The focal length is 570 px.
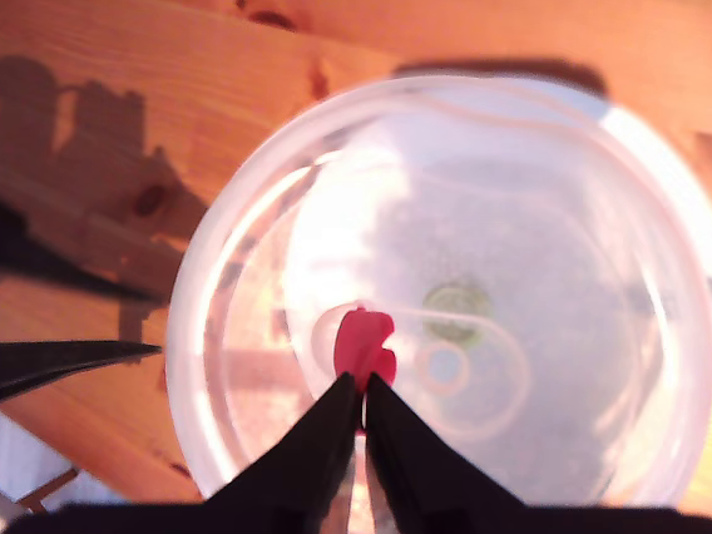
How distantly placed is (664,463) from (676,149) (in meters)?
0.13

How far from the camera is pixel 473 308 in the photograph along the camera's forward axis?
26.9 cm

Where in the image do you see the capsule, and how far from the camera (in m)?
(455, 307), 0.272 m

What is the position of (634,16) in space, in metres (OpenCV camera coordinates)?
(0.117, -0.105, 0.243)

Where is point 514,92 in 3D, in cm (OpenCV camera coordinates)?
(6.7, -7.4, 24.2)

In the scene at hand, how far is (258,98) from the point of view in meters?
0.32

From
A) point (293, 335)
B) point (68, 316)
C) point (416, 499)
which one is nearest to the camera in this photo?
point (416, 499)

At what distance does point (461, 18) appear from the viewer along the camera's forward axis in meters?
0.27

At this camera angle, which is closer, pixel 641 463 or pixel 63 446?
pixel 641 463

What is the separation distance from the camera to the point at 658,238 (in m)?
0.24

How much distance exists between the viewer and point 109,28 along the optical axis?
1.187 ft

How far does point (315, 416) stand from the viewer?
10.5cm

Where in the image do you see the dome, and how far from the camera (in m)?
(593, 218), 0.247 m

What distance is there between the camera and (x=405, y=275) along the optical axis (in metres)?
0.28

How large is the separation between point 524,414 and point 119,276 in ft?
0.87

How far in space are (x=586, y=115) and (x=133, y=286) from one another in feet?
0.94

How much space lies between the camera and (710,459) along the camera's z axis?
24.3 cm

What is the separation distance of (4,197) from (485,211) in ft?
1.16

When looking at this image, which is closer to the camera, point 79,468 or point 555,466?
point 555,466
